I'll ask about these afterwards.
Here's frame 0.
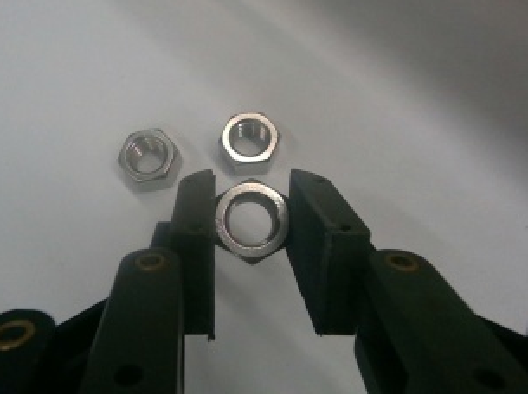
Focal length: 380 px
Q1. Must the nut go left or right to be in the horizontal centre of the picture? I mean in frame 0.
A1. Right.

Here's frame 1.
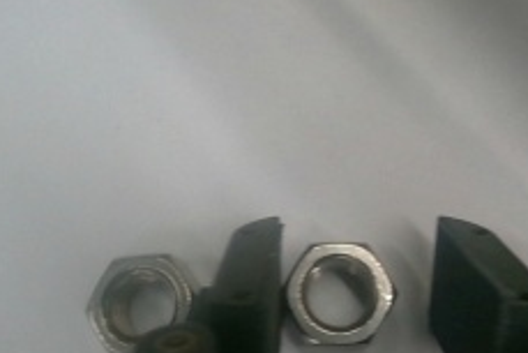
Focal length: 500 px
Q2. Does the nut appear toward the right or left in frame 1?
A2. Right.

